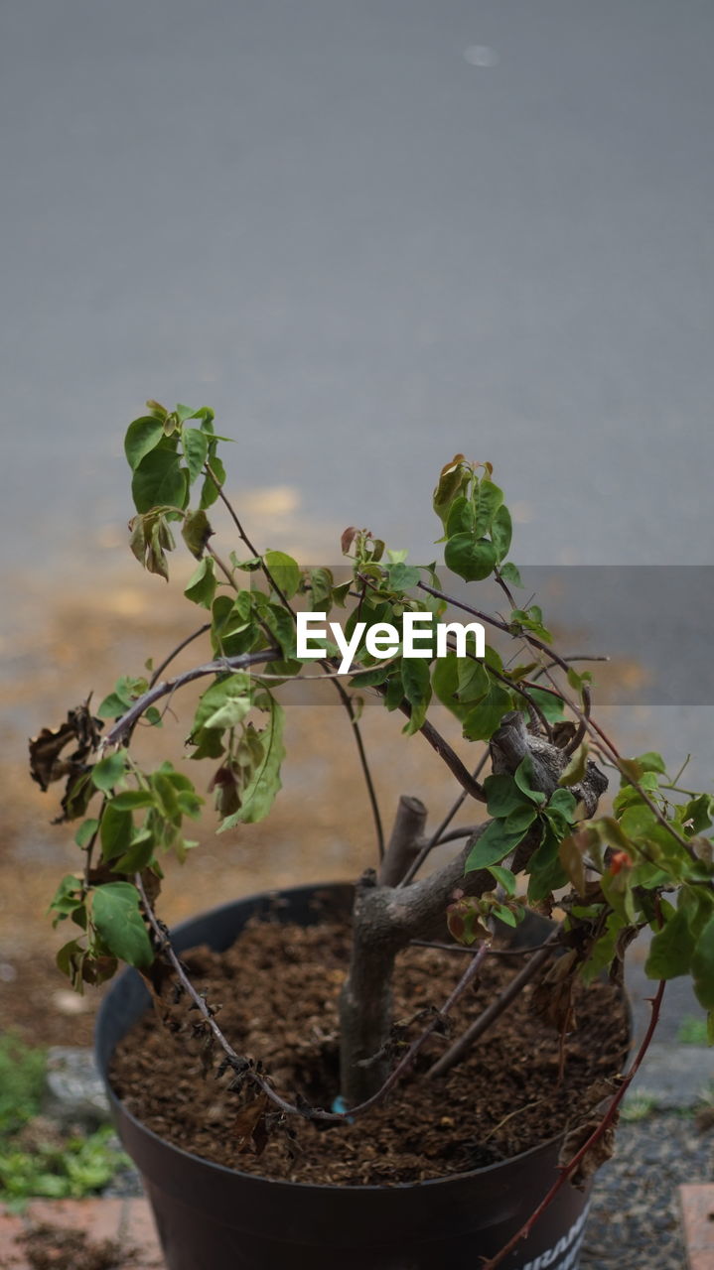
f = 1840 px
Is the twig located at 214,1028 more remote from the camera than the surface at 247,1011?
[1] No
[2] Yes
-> [1]
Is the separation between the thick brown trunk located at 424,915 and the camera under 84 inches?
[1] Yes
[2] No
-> [1]
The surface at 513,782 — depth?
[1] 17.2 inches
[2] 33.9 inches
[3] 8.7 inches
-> [2]
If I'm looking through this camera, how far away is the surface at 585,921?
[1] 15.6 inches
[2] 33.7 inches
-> [2]
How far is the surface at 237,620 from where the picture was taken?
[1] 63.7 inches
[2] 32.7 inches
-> [2]
